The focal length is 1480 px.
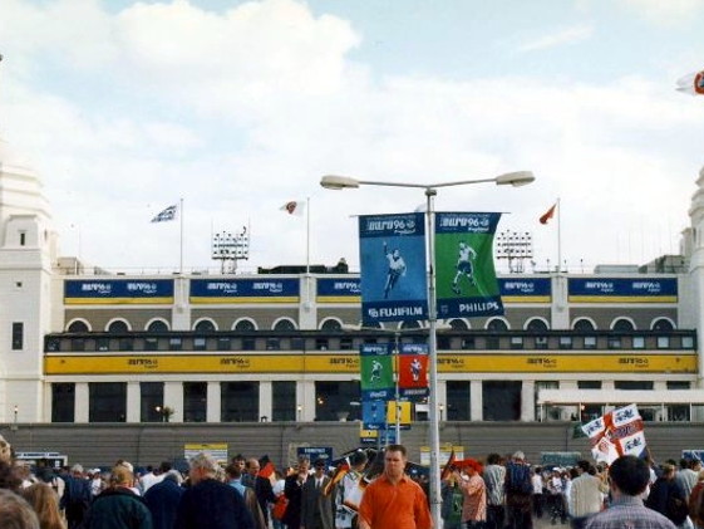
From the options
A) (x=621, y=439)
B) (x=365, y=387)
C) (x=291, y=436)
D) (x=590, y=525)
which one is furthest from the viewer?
(x=291, y=436)

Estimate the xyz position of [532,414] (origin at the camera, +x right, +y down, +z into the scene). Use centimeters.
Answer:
(920, 761, 7551)

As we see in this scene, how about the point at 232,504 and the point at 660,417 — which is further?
the point at 660,417

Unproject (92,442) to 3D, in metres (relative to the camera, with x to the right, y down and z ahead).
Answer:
(-12.07, 8.28, 69.16)

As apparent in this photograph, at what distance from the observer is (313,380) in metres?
76.2

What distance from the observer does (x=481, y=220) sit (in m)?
24.5

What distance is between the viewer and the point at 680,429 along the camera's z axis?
6762 cm

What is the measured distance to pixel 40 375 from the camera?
2973 inches

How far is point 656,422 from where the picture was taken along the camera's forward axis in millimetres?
67636

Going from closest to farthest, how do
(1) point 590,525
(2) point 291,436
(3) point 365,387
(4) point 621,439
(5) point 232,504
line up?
(1) point 590,525 < (5) point 232,504 < (4) point 621,439 < (3) point 365,387 < (2) point 291,436

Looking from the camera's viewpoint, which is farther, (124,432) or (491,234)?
(124,432)

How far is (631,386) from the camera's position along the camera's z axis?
251ft

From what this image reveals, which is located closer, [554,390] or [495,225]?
[495,225]

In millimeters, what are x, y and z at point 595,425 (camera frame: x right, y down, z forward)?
(4270, 2818, 25993)

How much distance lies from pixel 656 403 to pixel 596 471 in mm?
47908

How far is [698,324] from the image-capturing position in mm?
76397

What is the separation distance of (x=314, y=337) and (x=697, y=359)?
19.8 meters

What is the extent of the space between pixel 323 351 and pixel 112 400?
1109cm

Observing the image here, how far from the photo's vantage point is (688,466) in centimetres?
2373

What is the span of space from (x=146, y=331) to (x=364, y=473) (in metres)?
60.1

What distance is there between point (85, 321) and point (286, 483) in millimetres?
55248

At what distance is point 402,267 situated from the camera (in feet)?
80.1

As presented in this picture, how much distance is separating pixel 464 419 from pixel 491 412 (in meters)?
1.39
